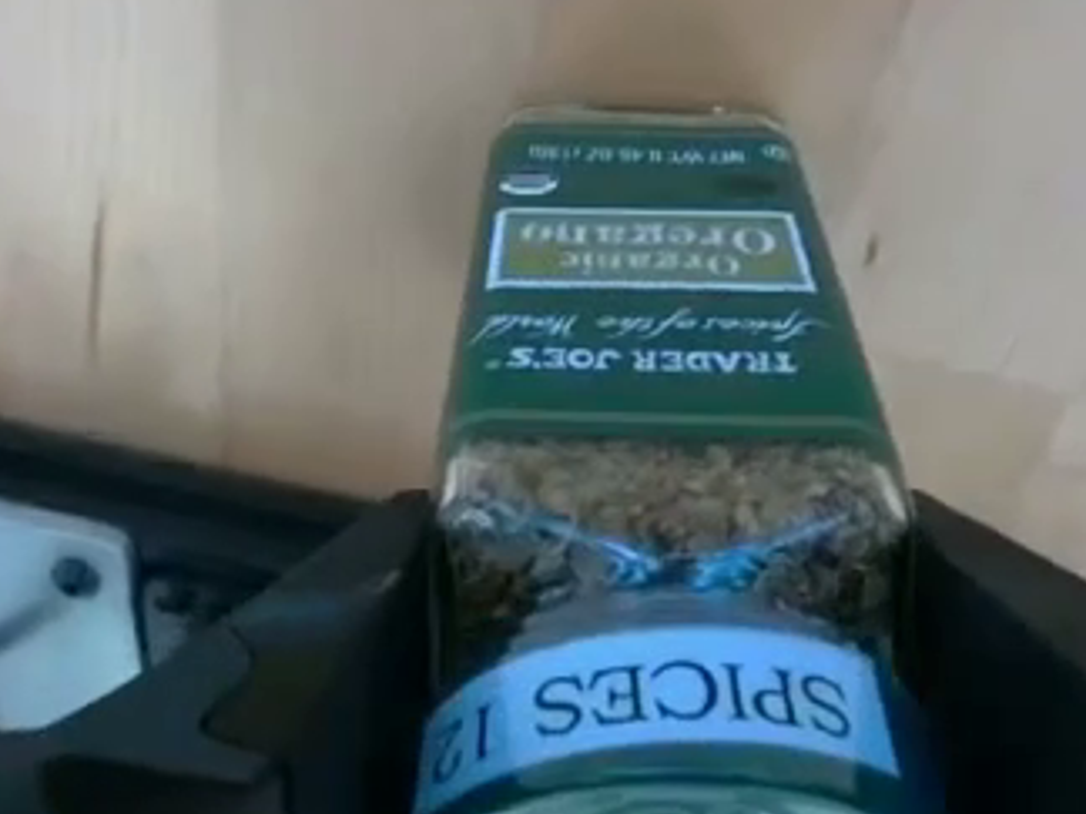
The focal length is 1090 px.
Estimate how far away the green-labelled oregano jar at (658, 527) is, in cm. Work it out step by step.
Real size ≈ 3.9 cm
Edge pixels: (440, 527), (910, 527)
Size in the image = 910 - 440 = 470 px
Distance from the camera = focal length * real size / size in the image = 1090 * 3.9 / 470 = 9.0 cm
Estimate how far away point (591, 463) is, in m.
0.092
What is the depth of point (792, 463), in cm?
9.1
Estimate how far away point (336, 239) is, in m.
0.179
